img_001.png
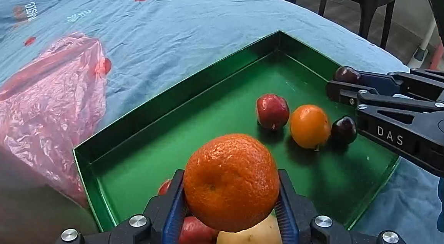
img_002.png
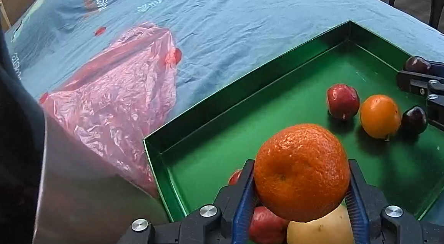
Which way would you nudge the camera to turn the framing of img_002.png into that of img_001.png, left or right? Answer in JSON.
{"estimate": "right"}
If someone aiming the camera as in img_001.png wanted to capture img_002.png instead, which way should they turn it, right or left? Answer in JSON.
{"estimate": "left"}
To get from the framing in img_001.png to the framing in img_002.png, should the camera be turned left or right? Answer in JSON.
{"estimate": "left"}
